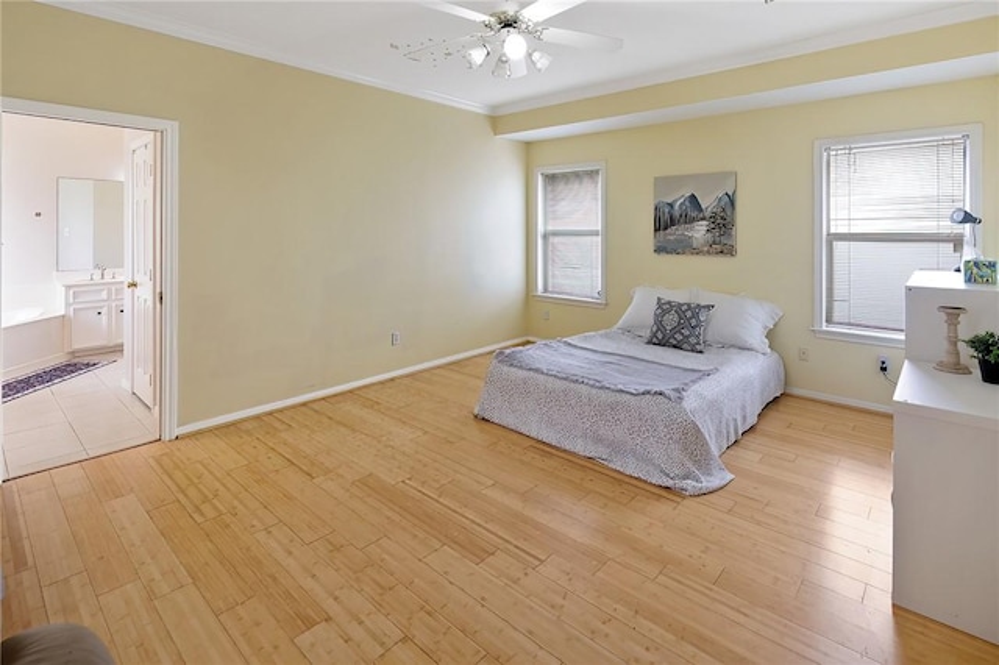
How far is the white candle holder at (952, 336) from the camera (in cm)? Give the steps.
Edge pixels: (956, 306), (952, 373)
Real size ~ 28.8 cm
Size in pixels = sqrt((956 - 952)**2 + (373 - 306)**2) = 67 px
Focal length ~ 510 px
Distance = focal length * real size / size in pixels = 510 * 28.8 / 67 = 219.2 cm
